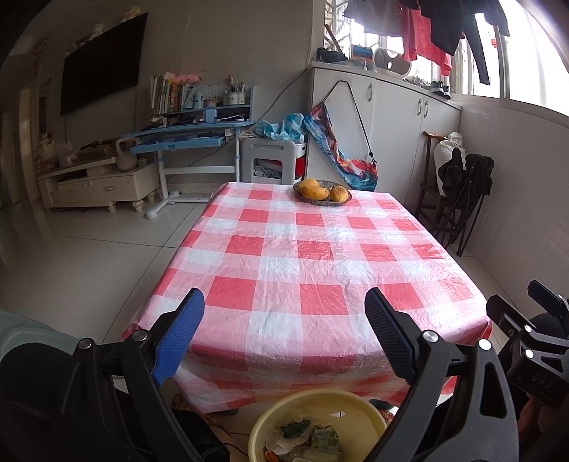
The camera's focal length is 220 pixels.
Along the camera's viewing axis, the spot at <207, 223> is 15.6 inches out.
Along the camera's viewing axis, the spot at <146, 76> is 45.6 inches out.
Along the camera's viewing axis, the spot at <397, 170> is 53.4 inches out.
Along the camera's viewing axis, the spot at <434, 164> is 49.7 inches out.
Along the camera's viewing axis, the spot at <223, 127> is 37.8 inches out.
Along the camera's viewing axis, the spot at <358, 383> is 10.6 inches out.
